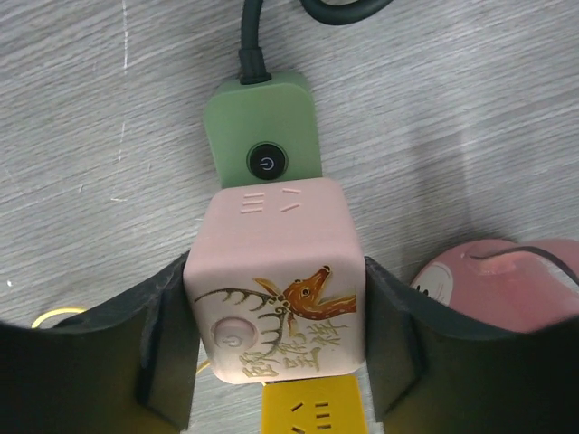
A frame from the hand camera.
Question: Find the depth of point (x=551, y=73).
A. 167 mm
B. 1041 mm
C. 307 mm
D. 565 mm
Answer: A

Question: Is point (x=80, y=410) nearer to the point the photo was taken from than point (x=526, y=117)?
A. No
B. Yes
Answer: B

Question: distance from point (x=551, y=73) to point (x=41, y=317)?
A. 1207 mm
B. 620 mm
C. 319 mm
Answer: C

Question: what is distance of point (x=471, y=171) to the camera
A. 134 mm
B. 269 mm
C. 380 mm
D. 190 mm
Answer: D

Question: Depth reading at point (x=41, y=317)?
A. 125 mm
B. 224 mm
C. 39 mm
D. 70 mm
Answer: B

